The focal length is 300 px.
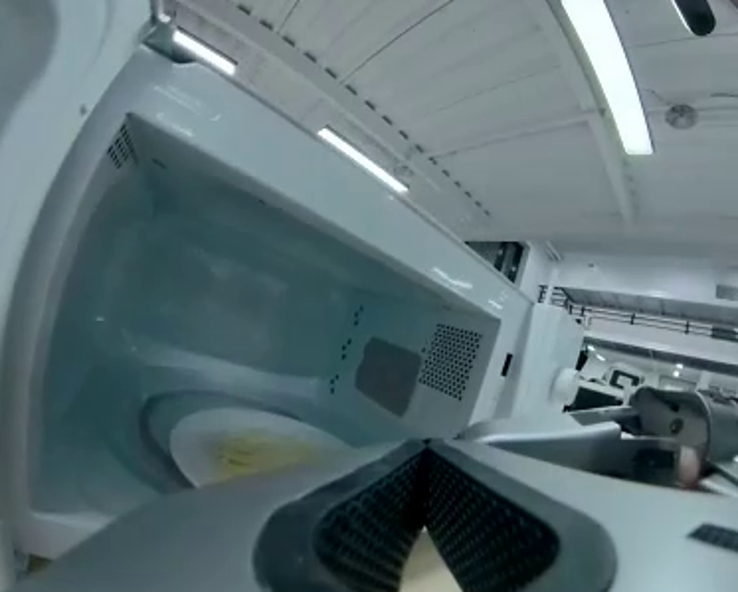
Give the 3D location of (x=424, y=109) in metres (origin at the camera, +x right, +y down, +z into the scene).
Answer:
(0.511, -1.924, 2.748)

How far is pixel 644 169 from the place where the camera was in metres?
1.979

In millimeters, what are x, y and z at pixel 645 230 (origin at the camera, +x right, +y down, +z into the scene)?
(3134, -786, 2490)

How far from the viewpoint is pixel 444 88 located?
2349 mm

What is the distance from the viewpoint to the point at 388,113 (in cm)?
302.4

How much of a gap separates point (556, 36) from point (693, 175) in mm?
1925

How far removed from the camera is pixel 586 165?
92.16 inches

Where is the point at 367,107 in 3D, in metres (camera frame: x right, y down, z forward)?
(-0.082, -2.097, 3.048)

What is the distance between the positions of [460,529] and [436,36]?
2.791 metres

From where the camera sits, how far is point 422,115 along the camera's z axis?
2.840m

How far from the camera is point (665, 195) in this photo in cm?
205.2

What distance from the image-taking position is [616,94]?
1265mm

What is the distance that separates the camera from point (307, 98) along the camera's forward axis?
3178 mm

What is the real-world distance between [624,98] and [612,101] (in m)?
0.088

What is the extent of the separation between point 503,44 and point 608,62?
83.7cm

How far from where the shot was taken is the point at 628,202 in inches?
92.57
